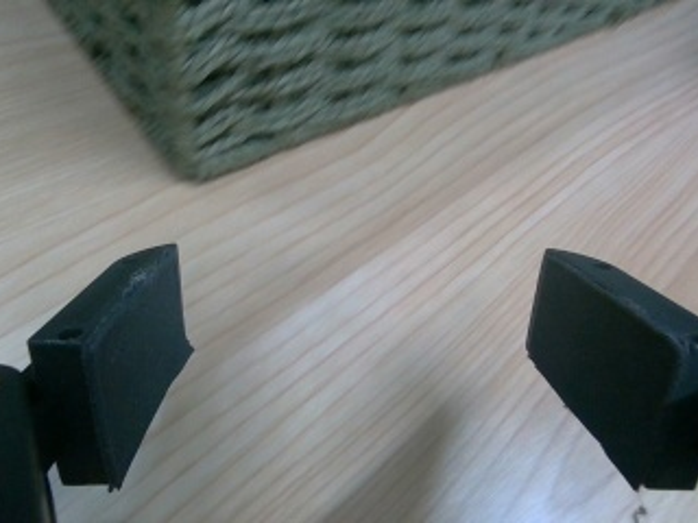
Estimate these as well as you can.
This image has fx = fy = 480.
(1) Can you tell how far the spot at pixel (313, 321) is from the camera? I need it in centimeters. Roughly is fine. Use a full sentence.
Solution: The distance between the lens and the spot at pixel (313, 321) is 12 centimeters.
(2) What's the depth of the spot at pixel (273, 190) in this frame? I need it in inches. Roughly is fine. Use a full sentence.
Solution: Measured from the camera, the spot at pixel (273, 190) is 6 inches away.
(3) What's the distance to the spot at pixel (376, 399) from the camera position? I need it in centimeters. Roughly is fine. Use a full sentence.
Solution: Relative to the camera, the spot at pixel (376, 399) sits at a depth of 11 centimeters.
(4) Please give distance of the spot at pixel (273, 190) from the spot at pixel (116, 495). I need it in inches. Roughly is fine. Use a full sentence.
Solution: The Euclidean distance from the spot at pixel (273, 190) to the spot at pixel (116, 495) measures 4 inches.
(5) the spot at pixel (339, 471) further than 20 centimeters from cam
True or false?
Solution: False.
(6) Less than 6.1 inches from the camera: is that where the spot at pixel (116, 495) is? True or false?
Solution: True.
